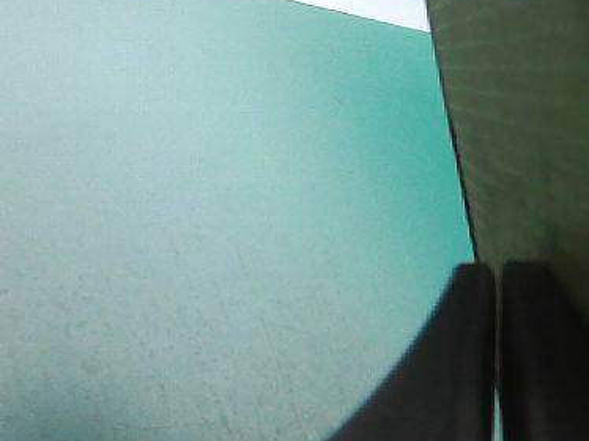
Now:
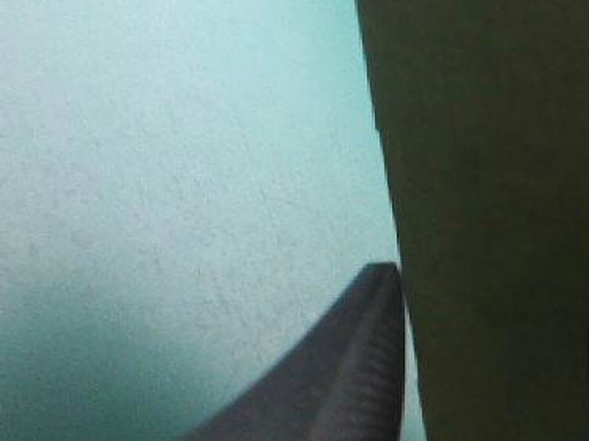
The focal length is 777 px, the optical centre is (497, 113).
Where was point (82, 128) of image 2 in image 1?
[93, 265]
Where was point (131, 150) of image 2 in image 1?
[138, 284]
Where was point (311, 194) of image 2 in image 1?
[309, 319]
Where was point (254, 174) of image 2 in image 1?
[253, 301]
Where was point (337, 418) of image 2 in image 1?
on the gripper
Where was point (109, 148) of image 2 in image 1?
[117, 283]
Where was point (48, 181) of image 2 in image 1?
[61, 314]
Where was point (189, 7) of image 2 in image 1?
[192, 154]
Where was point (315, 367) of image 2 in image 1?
on the gripper
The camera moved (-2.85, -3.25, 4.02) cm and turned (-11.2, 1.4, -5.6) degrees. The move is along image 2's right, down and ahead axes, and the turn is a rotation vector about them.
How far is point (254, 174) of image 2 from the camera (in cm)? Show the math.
In image 1: (253, 301)
Lens distortion: small
With the camera's turn undone = (253, 301) rotated by (11.2, -1.4, 5.6) degrees = (229, 122)
Shift in y = 122 − 174 = -52 px
Pixels from centre = 122 − 113 = 9 px
Depth = (focal length × move down − pixels from centre × move ahead) ÷ shift = (777 × (-3.25) − 9 × 4.02) ÷ (-52) = (-2525.25 − 36.18) ÷ (-52) = -2561.43 ÷ (-52) = 49.3 cm
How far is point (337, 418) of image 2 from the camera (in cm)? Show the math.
In image 1: it moves with the camera, so can't triangulate
Depth ≈ 7.6 cm
